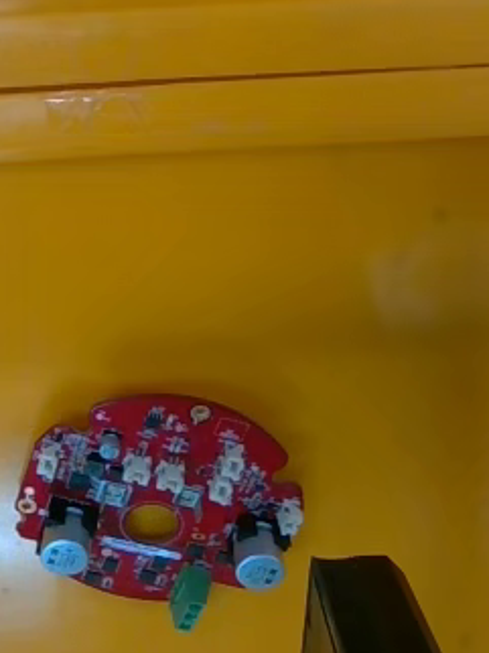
Based on this photo, what's the distance between the board @ [161, 516] and the spot at [337, 82] (cm)? Roughly is fine. Reply in plain English. -> Somewhere around 17 cm.
The board @ [161, 516] and the spot at [84, 69]: which one is nearer to the camera? Reply in plain English. -> The spot at [84, 69] is closest.
How far is the spot at [256, 347] from where the picture was taken (cm)? Roughly is fine. Reply in plain English. -> Around 26 cm.
the depth at the spot at [337, 82] (cm)? Roughly is fine. Reply in plain English. -> The depth is 17 cm.
What's the 3D distance the spot at [130, 291] to the spot at [392, 76] (cm)? Roughly is fine. Reply in plain English. -> Just about 11 cm.
Range to the spot at [315, 74] (cm)? Roughly is fine. Reply in plain English. -> Approximately 17 cm.
Who is nearer to the camera, the spot at [264, 179] or the spot at [392, 76]? Reply in plain English. -> Pretty sure it's the spot at [392, 76].
